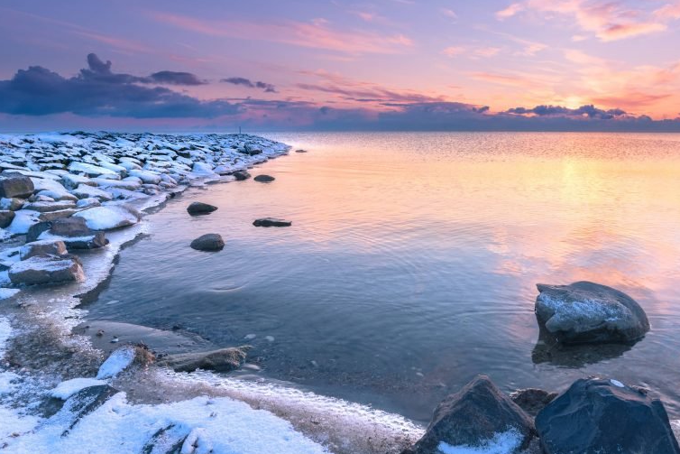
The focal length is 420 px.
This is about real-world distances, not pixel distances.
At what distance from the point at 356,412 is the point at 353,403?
11.2 inches

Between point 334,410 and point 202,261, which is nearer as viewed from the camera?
point 334,410

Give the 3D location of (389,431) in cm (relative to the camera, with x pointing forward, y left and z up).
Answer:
(573, -68, -270)

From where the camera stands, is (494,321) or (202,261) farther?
(202,261)

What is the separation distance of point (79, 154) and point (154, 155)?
22.4 ft

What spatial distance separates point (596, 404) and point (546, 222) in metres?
16.5

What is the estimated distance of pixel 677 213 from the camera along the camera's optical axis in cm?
2082

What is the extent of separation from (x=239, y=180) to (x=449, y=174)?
2003cm

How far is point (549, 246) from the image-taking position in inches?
598

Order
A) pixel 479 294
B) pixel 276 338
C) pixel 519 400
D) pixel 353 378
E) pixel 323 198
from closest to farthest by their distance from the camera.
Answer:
pixel 519 400 → pixel 353 378 → pixel 276 338 → pixel 479 294 → pixel 323 198

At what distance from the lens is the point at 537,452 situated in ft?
15.9

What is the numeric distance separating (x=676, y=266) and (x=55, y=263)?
1788cm

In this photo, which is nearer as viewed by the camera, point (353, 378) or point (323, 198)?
point (353, 378)

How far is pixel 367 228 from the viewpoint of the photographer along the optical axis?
1829 centimetres

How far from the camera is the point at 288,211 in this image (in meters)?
22.5

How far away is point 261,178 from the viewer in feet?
118

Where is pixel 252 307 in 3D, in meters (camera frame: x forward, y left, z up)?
(10.34, 1.98, -1.86)

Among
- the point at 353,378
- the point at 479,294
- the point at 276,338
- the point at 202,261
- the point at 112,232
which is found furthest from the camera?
the point at 112,232

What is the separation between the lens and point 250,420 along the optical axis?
5.70 m

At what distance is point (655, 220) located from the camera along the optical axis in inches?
752

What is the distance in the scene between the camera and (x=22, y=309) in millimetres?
9690

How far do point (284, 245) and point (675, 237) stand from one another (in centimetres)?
1567

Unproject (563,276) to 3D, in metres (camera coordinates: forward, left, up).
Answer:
(11.98, -6.62, -1.47)
